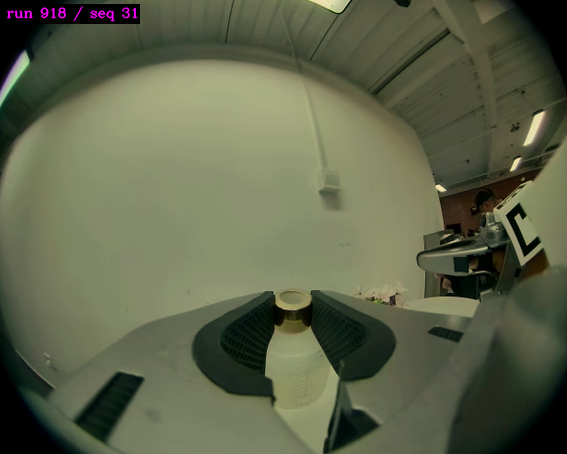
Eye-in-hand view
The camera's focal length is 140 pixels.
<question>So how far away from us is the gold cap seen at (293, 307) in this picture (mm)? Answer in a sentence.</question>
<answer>The gold cap seen at (293, 307) has a depth from the camera of 96 mm.</answer>
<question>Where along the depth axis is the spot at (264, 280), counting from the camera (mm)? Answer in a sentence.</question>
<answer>Along the camera's viewing axis, the spot at (264, 280) is 419 mm out.</answer>
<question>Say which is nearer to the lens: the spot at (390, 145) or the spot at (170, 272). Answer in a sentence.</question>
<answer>Looking at the spot at (390, 145) and the spot at (170, 272), the camera sits closer to the spot at (170, 272).</answer>
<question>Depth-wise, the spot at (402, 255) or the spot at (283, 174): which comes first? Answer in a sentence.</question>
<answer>Comparing the spot at (402, 255) with the spot at (283, 174), the nearer to the camera is the spot at (283, 174).</answer>
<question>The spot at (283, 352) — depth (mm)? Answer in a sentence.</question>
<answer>The distance from the camera to the spot at (283, 352) comes out to 341 mm.</answer>
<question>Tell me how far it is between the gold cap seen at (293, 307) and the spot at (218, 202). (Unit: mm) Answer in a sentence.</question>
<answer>As the crow flies, the gold cap seen at (293, 307) to the spot at (218, 202) is 397 mm.</answer>
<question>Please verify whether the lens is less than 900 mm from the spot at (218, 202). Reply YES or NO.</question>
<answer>YES</answer>
